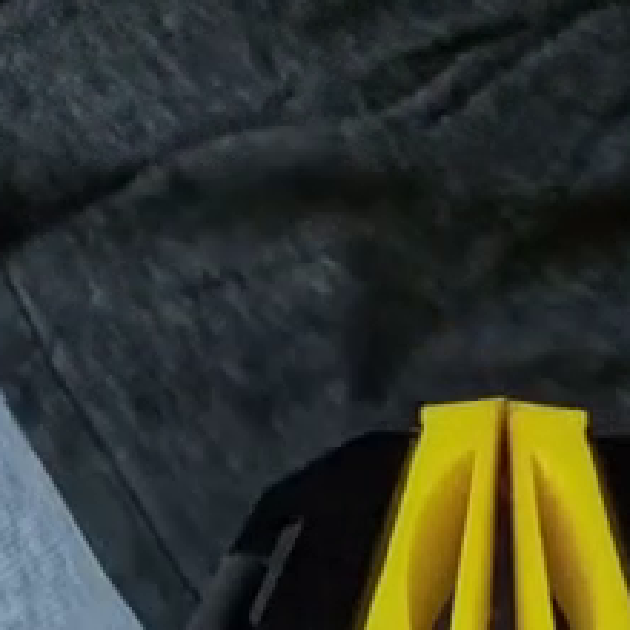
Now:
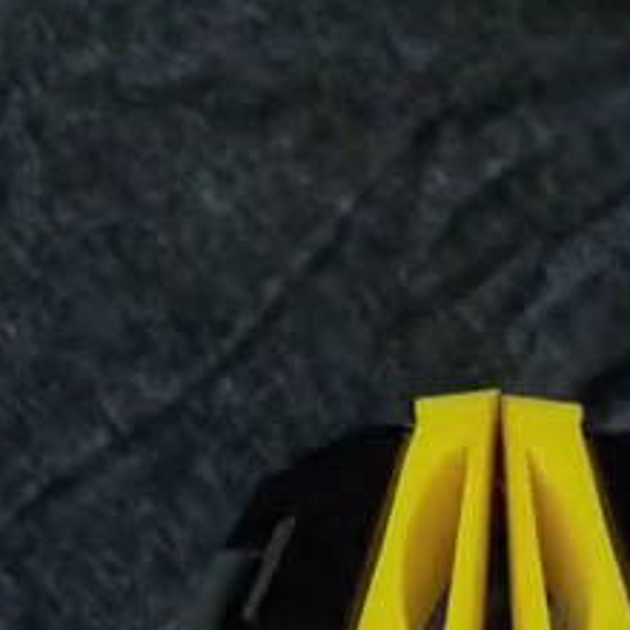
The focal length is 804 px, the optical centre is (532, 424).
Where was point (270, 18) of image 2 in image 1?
[607, 306]
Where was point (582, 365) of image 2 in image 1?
out of view
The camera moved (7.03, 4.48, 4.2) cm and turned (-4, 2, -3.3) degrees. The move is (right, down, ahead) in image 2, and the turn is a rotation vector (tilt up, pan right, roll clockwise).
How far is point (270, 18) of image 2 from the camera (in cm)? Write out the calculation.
Match in image 1: (607, 306)
Lens distortion: too large to triangulate
Estimated depth ≈ 15.5 cm
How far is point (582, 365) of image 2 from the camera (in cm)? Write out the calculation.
Match in image 1: out of view, so can't triangulate
Estimated depth ≈ 17.1 cm
